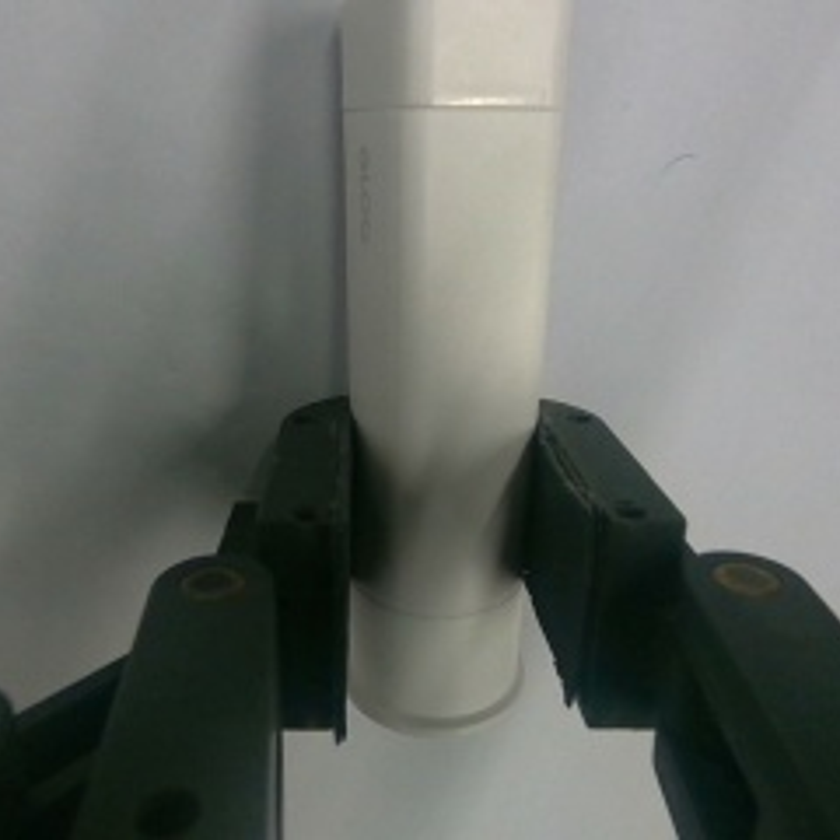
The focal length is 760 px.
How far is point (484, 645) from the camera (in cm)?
9.2
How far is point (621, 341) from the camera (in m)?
0.13
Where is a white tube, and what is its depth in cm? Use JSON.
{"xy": [442, 330], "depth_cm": 8.0}
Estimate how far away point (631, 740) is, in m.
0.17
